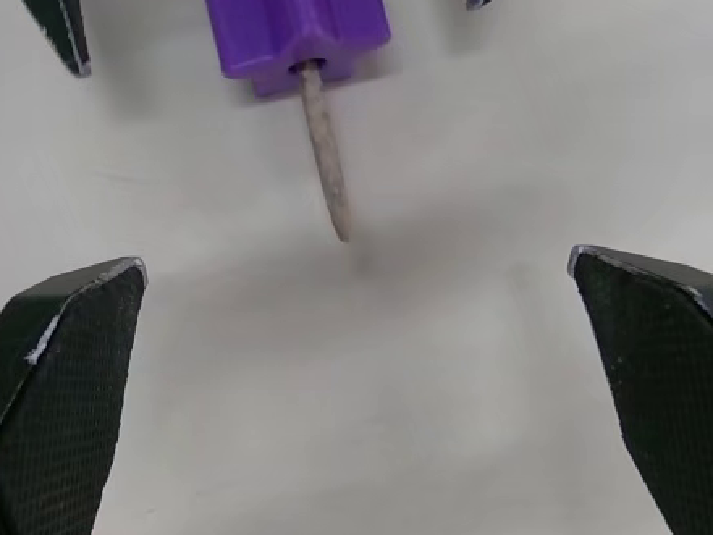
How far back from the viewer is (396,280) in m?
0.143

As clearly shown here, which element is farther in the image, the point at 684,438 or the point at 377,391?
the point at 377,391

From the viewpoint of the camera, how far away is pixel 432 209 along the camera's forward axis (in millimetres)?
146

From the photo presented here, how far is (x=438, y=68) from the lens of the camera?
0.151 m

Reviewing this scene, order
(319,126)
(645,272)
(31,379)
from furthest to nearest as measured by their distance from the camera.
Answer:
1. (319,126)
2. (645,272)
3. (31,379)

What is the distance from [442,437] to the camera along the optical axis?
0.139 m

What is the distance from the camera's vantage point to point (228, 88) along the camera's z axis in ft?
0.477

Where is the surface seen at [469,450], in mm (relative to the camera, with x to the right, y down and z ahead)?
(24, 38, 138)

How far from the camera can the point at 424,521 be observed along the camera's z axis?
0.137 meters

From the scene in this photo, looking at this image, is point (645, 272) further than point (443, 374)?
No

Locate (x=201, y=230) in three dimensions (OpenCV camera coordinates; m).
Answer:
(-0.035, -0.008, 0.141)

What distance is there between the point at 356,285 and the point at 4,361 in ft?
0.289

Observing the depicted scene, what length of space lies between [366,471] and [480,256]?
53mm

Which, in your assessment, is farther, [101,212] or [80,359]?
[101,212]

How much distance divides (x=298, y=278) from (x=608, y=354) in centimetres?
6.7

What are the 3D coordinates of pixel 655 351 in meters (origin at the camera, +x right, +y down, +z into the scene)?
(0.038, 0.011, 0.084)

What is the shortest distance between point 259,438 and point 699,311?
9.0cm

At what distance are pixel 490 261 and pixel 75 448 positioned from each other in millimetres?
99

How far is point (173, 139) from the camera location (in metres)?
0.143

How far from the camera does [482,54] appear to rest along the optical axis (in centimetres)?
15.2

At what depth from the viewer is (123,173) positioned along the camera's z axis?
14.1 centimetres

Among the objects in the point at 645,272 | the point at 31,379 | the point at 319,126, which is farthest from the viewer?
the point at 319,126

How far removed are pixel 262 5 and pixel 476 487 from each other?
11.0cm
